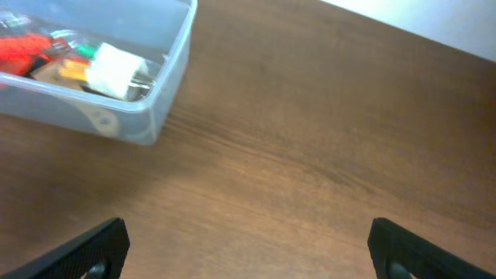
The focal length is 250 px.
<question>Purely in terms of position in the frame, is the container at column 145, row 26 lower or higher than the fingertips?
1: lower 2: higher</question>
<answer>2</answer>
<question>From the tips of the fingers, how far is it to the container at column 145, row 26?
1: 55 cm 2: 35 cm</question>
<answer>2</answer>
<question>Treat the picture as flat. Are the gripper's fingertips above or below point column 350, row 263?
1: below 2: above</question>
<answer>2</answer>
